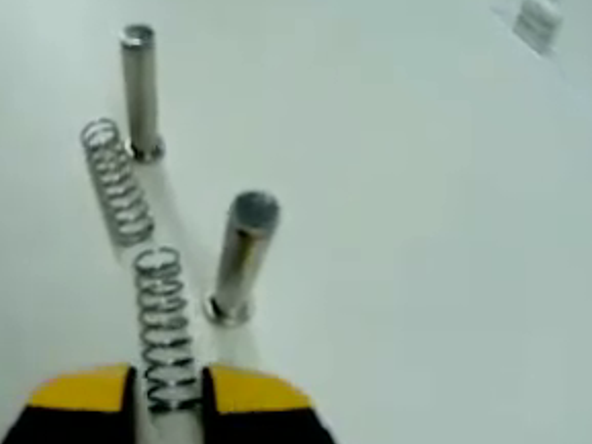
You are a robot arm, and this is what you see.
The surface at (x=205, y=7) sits 0.237 metres from the camera.
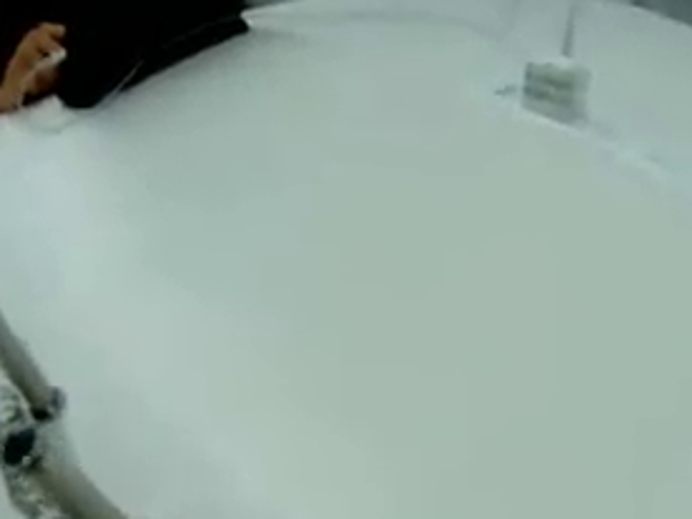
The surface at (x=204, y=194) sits 0.278 metres from the camera.
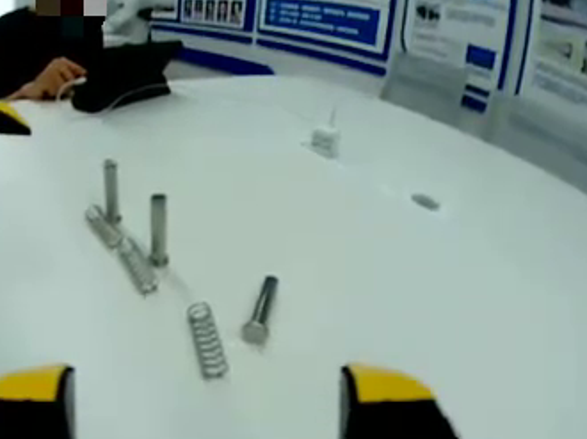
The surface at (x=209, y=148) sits 0.500 metres from the camera.
